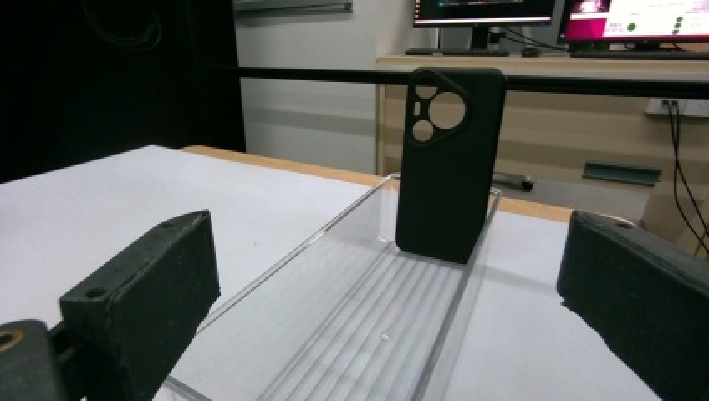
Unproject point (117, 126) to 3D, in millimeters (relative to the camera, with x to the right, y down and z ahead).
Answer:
(-945, -298, 1448)

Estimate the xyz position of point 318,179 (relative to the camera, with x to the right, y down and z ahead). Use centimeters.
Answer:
(-5.1, -3.0, 53.5)

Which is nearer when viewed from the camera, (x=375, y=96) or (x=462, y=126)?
(x=462, y=126)

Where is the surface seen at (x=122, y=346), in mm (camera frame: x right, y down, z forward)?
(-38, 24, 59)

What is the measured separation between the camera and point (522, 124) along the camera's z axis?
1334 millimetres

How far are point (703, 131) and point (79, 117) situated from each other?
6.841 feet

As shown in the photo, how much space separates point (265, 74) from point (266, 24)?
41.0cm

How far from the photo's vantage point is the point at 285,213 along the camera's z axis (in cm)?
43.1

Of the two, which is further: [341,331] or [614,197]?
[614,197]

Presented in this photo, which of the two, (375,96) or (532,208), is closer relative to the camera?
(532,208)

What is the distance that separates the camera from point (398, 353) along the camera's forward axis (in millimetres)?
235

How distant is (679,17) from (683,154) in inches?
20.50

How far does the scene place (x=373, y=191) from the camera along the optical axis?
303 millimetres

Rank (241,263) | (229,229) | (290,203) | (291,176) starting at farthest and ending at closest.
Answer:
1. (291,176)
2. (290,203)
3. (229,229)
4. (241,263)

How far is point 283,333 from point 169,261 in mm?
158

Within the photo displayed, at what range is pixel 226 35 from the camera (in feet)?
4.960

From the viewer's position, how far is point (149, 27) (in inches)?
57.72

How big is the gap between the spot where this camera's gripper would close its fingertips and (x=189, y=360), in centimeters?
10.8

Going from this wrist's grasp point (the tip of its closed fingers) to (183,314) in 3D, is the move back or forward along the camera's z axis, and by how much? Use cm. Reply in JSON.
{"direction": "back", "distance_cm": 3.5}

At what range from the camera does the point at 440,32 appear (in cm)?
216.6

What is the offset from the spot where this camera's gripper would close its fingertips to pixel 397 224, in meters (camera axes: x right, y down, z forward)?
(0.031, 0.016, 0.223)

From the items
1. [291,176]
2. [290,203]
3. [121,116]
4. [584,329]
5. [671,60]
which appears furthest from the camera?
[121,116]

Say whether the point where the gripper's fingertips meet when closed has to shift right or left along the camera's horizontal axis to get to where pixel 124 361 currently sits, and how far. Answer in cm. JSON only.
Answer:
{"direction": "left", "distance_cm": 4.6}

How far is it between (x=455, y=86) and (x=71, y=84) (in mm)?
1525

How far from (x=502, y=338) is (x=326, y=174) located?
1.375 ft

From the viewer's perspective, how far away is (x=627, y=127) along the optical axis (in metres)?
1.182

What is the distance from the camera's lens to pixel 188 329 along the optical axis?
3.11 inches
